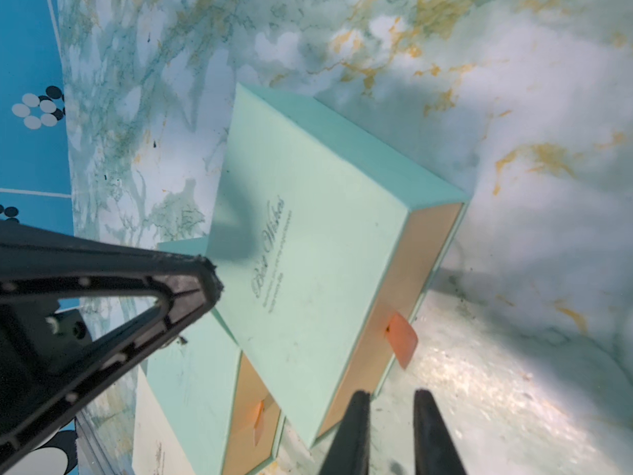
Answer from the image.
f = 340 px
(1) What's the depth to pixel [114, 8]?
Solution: About 13.6 in
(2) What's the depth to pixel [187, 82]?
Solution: About 9.7 in
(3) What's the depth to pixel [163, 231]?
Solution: About 11.9 in
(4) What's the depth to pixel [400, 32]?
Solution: About 4.7 in
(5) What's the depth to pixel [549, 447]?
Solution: About 3.7 in
